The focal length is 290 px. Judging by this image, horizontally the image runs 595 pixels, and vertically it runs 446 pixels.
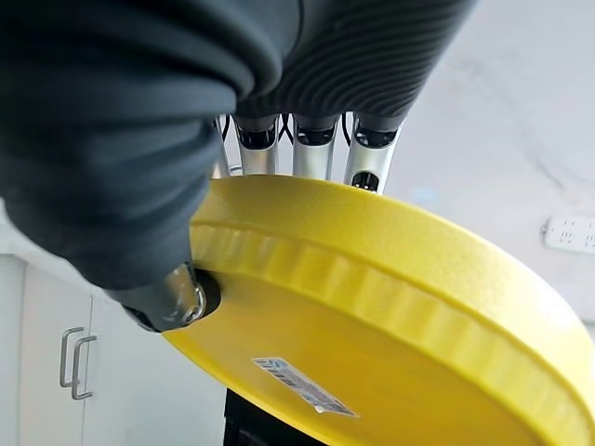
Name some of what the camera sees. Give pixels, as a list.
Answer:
- yellow plate (390, 317)

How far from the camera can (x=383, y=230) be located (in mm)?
80

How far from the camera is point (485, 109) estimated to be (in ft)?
2.05

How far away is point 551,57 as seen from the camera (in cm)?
57.0

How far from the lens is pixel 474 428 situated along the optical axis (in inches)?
5.28

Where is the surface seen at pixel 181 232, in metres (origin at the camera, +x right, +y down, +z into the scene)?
(-0.023, -0.001, 0.067)

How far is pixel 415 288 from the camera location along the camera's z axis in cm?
7.3

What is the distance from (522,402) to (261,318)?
7.9cm

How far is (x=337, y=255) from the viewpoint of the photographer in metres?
0.08

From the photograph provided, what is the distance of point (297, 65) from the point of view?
0.221 ft

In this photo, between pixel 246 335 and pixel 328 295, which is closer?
pixel 328 295

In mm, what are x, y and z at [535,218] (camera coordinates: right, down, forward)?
(491, -36, 580)

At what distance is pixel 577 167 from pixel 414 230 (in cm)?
71.1

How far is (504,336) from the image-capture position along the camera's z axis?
2.82 inches

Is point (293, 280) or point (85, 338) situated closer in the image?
point (293, 280)

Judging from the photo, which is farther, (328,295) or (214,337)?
(214,337)

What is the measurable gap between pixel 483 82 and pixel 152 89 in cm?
79.5

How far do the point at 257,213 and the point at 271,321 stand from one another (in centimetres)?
4.5
